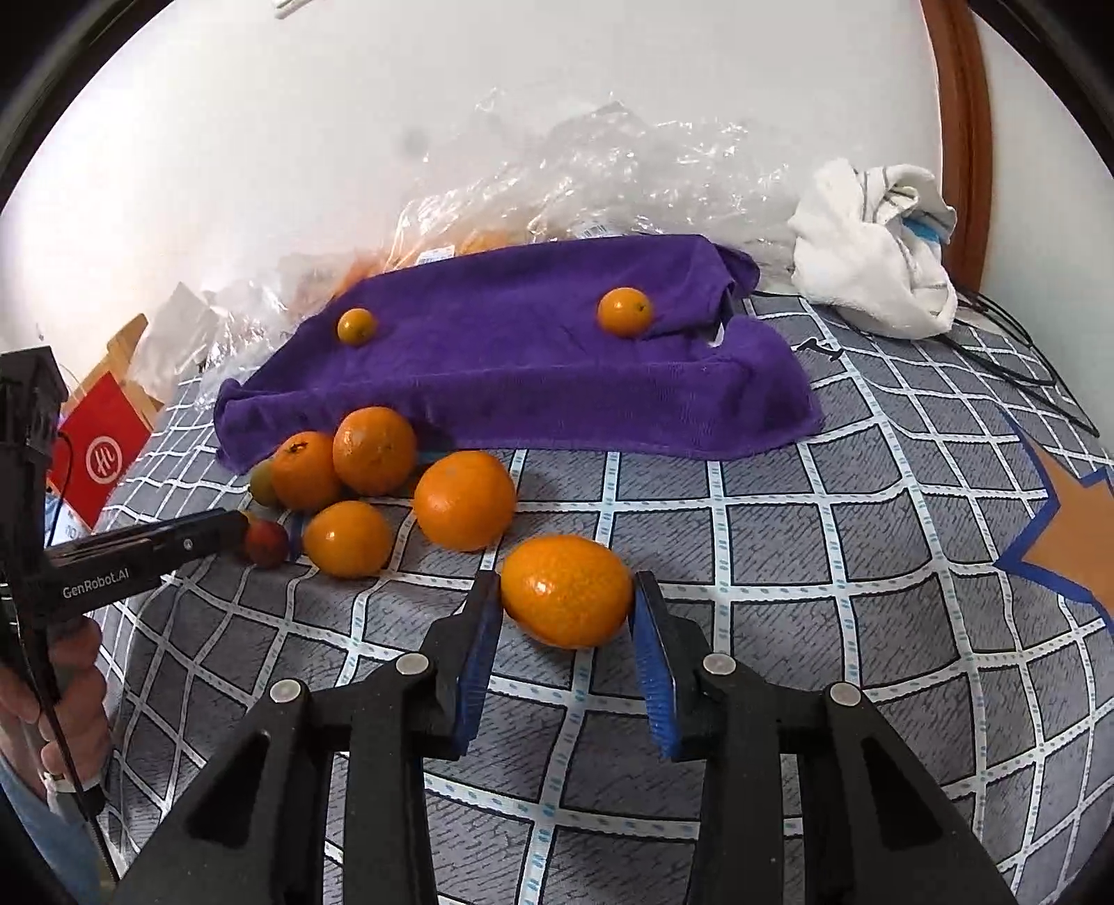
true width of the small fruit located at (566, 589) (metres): 0.034
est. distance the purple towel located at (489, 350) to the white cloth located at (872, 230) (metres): 0.271
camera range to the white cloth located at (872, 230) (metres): 0.191
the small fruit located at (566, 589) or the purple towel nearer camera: small fruit
